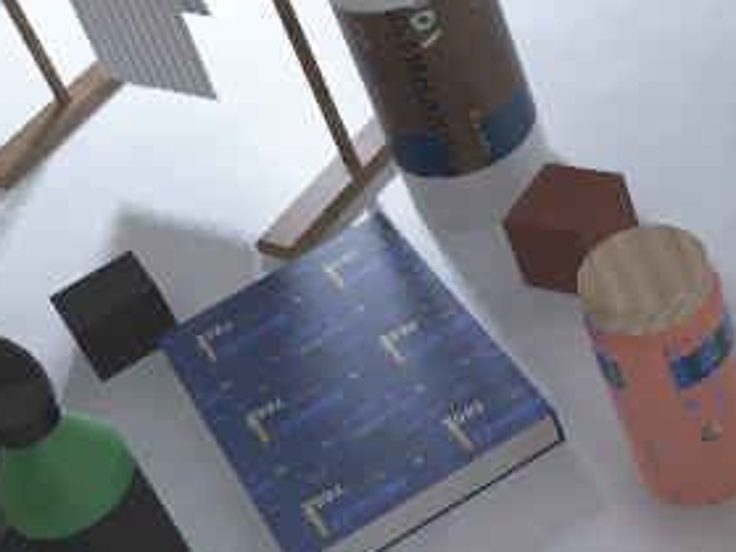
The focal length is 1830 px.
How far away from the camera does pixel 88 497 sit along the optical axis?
2.772 feet

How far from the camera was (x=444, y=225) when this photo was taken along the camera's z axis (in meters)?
1.061

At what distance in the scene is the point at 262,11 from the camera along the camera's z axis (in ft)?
4.337

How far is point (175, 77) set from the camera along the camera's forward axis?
1158mm

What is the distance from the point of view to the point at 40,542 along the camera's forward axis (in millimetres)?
858

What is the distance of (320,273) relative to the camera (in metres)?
1.035

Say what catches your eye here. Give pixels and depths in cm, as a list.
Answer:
- block (114, 315): 104.6 cm

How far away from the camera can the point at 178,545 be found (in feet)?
2.956
